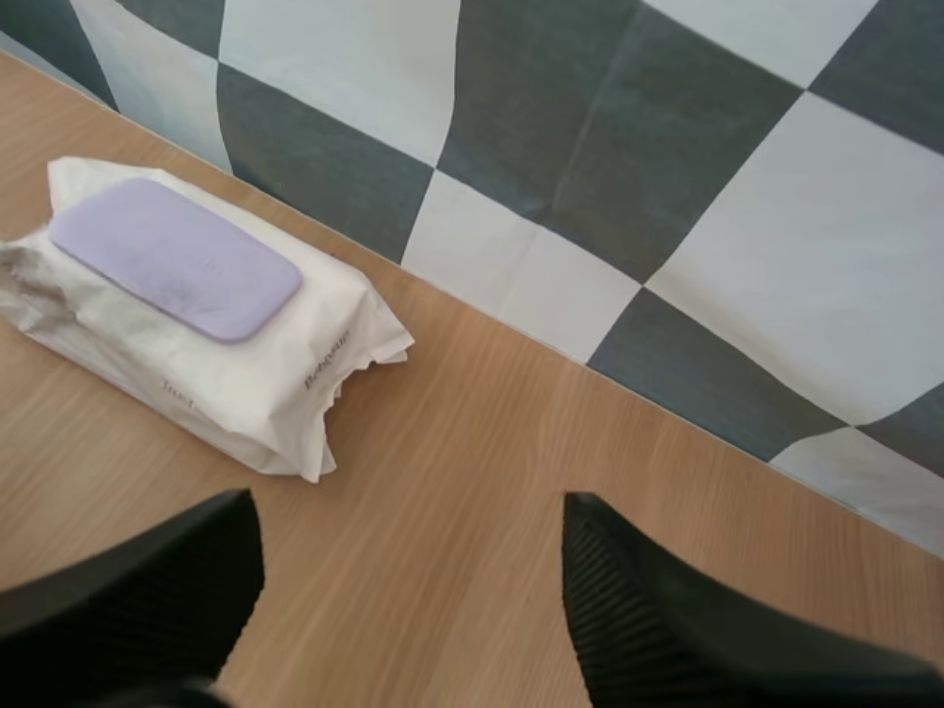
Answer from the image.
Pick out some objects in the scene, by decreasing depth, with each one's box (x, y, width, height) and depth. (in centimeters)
1. checkered cloth: [0, 0, 944, 555]; 28.8 cm
2. purple soap bar: [49, 178, 253, 166]; 28.5 cm
3. white tissue packet: [0, 158, 413, 324]; 27.7 cm

